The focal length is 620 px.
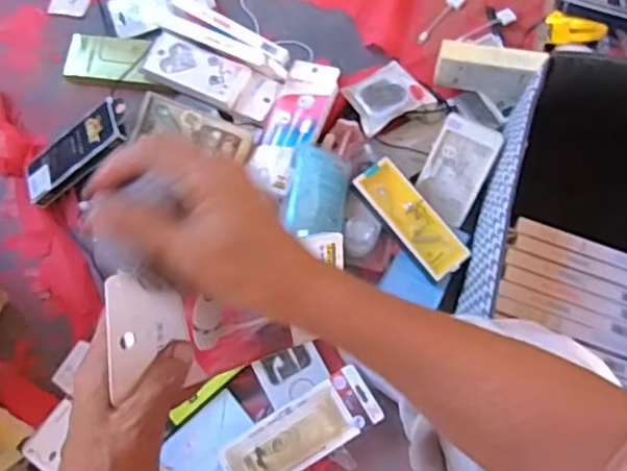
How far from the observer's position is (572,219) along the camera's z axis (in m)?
0.909

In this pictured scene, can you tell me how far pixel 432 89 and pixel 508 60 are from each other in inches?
4.90

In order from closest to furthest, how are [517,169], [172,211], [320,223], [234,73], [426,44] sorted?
[172,211] → [517,169] → [320,223] → [234,73] → [426,44]

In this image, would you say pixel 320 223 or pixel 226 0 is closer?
pixel 320 223

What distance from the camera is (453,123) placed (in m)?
0.849

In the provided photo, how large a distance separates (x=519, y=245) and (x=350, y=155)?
271 mm

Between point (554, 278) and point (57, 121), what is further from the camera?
point (57, 121)

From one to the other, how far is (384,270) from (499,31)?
1.467ft

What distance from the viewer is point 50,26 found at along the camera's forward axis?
1019mm

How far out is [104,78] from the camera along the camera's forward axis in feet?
3.103

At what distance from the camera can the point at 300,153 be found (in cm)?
85.4

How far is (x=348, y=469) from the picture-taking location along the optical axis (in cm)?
79.5

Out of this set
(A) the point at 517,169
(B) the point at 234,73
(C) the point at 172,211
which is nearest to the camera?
(C) the point at 172,211

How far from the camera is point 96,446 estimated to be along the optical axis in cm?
31.6

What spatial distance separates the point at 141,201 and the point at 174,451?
1.891 ft

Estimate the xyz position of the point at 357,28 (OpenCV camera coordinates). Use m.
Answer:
(0.072, -0.337, 1.016)

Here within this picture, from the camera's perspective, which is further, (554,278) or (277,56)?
(277,56)

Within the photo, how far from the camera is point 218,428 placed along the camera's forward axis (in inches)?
31.59

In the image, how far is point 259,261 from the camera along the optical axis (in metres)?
0.313

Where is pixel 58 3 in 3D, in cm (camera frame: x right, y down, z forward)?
(-41.9, -38.2, 102.7)

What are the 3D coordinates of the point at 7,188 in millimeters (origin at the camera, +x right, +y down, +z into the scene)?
(-448, -69, 914)

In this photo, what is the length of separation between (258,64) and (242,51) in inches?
1.26

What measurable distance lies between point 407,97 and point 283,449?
1.710ft
